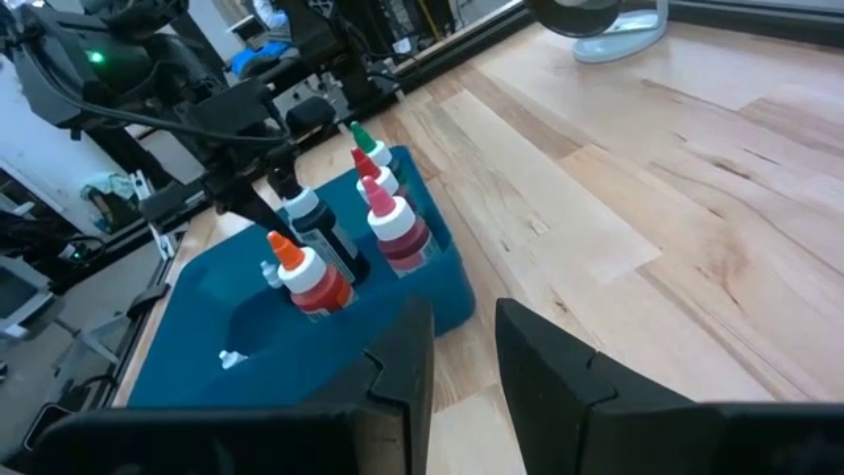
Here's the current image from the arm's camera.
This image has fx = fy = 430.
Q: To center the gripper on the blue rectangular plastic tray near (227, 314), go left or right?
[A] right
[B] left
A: B
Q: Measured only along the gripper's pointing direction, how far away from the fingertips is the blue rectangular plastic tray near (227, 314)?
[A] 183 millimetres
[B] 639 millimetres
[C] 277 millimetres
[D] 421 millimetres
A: C
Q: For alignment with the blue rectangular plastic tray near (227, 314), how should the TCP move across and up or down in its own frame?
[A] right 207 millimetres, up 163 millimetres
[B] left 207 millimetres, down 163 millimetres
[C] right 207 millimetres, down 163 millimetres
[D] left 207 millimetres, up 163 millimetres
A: B
